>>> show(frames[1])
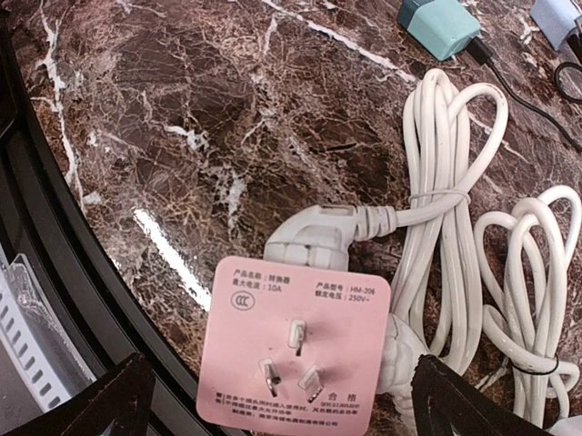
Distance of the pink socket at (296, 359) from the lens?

9.3 cm

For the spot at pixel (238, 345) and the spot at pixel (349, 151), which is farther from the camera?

the spot at pixel (349, 151)

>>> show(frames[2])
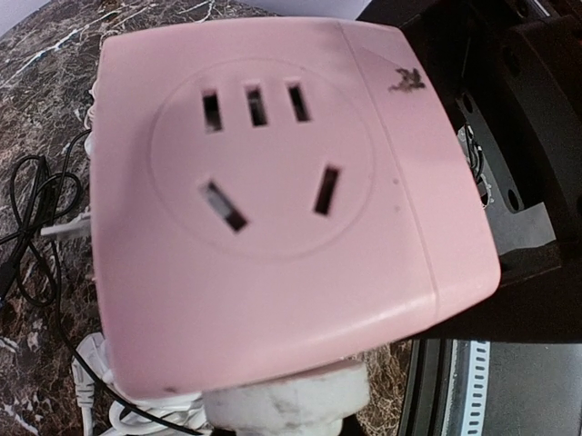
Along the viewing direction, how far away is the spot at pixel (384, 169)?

4.2 cm

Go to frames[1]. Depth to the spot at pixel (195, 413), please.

14.9 cm

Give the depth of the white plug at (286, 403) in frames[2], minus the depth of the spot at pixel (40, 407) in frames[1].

-10.6 cm

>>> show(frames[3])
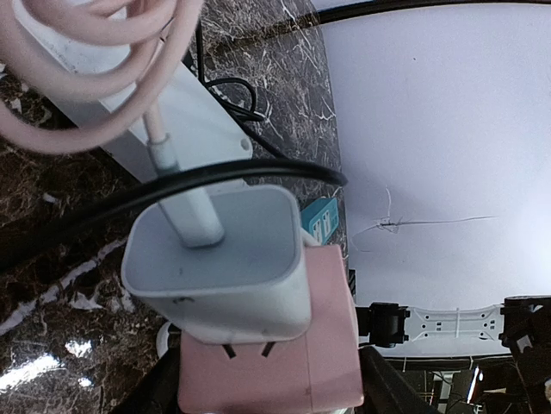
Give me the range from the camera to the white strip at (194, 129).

12.9 cm

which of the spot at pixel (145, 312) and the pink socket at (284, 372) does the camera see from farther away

the spot at pixel (145, 312)

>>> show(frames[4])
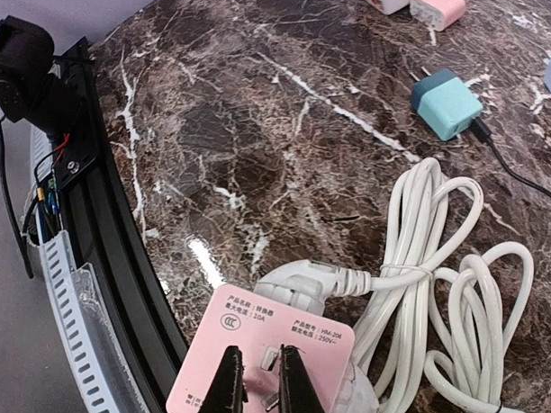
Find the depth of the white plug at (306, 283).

14.1 cm

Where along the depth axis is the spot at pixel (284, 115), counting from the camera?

24.8 cm

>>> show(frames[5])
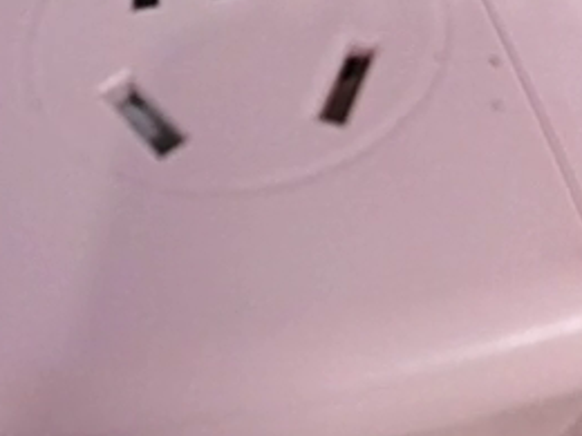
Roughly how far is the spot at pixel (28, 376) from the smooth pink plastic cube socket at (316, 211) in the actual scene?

1.9 cm

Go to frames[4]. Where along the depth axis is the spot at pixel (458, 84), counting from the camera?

19.4 cm

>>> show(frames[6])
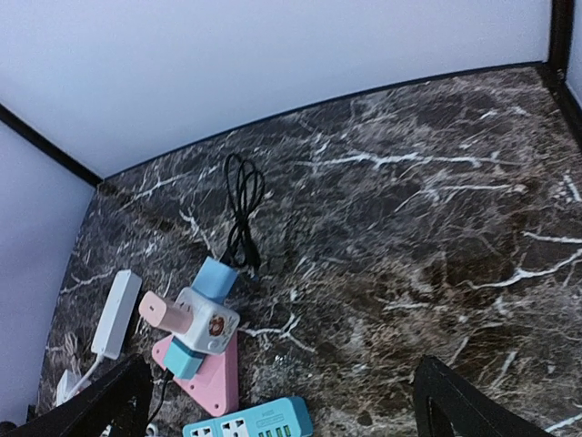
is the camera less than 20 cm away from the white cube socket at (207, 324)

no

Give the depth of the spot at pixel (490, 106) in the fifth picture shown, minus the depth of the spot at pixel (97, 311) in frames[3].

-8.6 cm

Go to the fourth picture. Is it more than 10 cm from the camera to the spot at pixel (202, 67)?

yes

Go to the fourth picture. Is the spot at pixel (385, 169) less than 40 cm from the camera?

yes

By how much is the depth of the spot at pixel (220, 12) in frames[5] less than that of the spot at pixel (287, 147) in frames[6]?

44.4 cm

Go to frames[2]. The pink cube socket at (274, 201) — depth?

3.8 cm

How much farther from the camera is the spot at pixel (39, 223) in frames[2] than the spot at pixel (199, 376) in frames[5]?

17.5 cm

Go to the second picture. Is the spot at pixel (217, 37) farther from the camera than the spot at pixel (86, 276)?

no

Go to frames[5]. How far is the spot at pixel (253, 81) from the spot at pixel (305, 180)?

0.9 cm

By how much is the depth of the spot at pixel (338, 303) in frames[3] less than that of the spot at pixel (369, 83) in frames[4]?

15.0 cm

